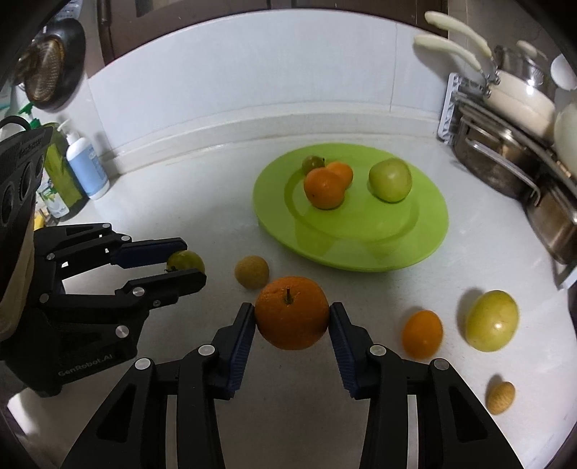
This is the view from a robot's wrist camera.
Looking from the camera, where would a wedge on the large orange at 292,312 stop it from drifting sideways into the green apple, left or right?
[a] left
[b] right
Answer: b
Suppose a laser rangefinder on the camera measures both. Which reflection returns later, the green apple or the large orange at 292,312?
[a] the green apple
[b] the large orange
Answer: a
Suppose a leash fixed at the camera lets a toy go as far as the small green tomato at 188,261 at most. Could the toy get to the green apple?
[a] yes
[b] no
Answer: b
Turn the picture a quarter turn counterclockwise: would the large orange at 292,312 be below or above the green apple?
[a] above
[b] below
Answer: b
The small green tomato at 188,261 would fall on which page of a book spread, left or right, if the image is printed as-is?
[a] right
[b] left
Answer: b
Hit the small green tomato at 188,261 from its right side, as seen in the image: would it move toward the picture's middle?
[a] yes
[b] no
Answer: b
